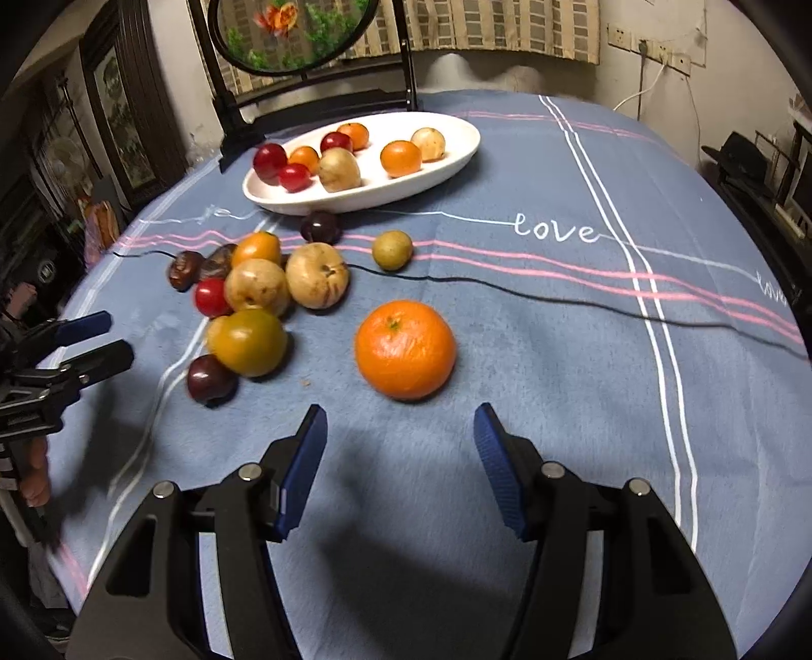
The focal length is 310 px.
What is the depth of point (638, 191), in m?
0.222
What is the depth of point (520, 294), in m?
0.175
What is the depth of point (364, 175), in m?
0.293
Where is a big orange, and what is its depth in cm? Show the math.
Pixel: (404, 342)
Opposite edges: (369, 314), (441, 386)
Size in the image = sqrt((441 - 369)**2 + (386 - 314)**2) = 102 px
True size ~ 4.5 cm
Distance from the camera = focal length * true size / size in the image = 310 * 4.5 / 102 = 13.7 cm
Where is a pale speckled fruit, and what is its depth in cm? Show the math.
Pixel: (393, 248)
Opposite edges: (372, 250), (412, 250)
Size in the image = 412 - 372 = 40 px
True size ~ 2.7 cm
Distance from the camera = focal length * true size / size in the image = 310 * 2.7 / 40 = 20.9 cm
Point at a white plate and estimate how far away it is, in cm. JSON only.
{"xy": [387, 127], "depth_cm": 35.3}
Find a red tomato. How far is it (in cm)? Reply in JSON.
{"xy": [294, 177], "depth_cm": 28.0}
